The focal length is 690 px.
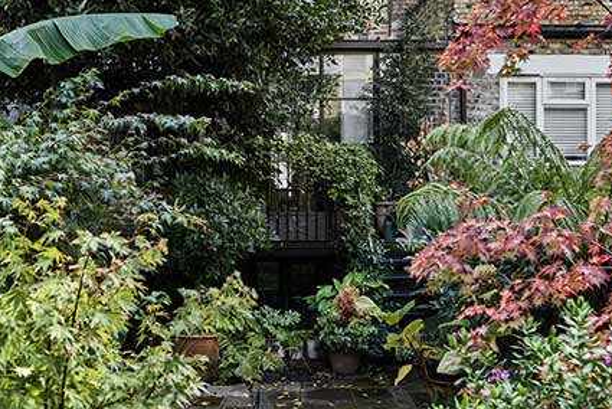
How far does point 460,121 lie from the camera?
35.9ft

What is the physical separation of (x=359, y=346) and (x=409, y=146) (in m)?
2.56

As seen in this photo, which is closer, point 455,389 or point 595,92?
point 455,389

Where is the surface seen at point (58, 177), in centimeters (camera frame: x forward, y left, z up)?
(395, 144, 15)

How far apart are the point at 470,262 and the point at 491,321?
1798 millimetres

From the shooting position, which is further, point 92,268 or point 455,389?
point 455,389

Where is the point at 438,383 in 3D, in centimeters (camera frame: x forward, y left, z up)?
(525, -100, -136)

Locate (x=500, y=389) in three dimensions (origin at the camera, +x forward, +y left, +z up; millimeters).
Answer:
(2284, -638, -607)

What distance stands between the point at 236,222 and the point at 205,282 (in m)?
0.75

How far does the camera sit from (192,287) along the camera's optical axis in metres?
6.94

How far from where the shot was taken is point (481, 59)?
10.2 ft

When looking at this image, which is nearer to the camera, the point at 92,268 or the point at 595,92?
the point at 92,268

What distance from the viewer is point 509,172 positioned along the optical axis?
534 cm

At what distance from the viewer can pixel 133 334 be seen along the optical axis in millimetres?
5383

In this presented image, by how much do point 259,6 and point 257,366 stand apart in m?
3.45

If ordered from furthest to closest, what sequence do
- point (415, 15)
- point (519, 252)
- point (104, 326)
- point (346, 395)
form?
point (415, 15)
point (346, 395)
point (519, 252)
point (104, 326)

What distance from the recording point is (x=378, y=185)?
977cm

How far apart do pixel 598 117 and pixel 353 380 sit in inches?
290

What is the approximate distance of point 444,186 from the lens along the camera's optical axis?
487 centimetres

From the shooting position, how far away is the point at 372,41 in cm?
1072

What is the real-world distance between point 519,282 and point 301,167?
540 cm

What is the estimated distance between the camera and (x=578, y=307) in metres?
2.61

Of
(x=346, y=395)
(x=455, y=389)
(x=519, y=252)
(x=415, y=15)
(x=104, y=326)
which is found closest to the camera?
(x=104, y=326)
